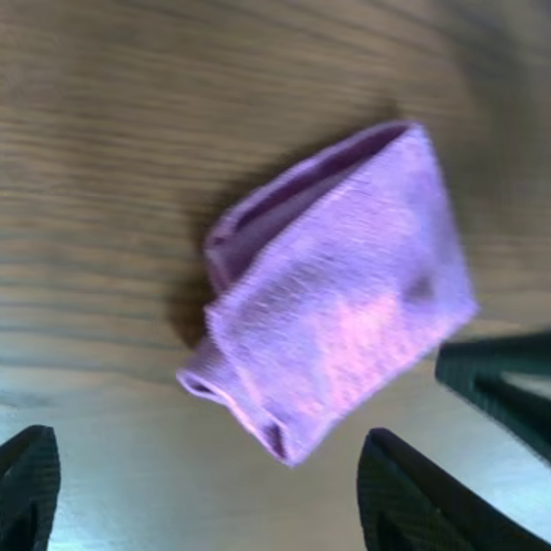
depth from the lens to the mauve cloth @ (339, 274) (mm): 242
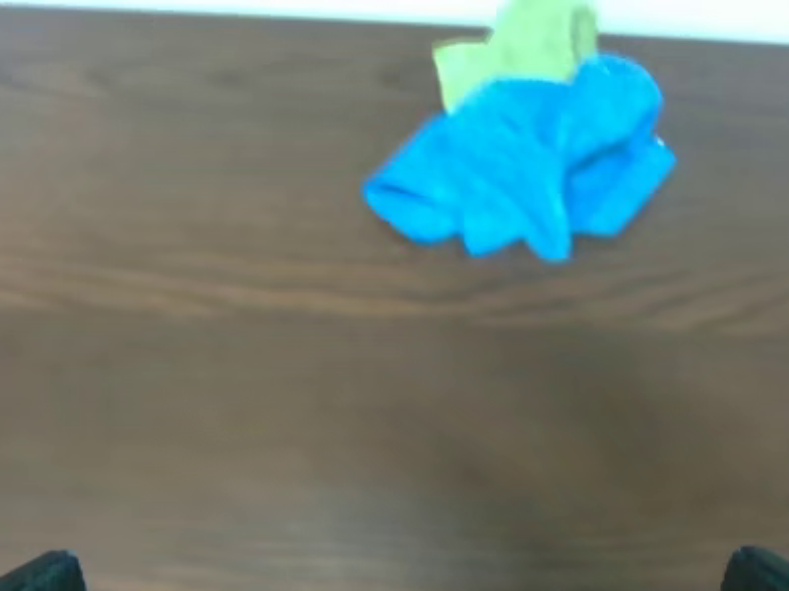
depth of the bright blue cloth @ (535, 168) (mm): 410
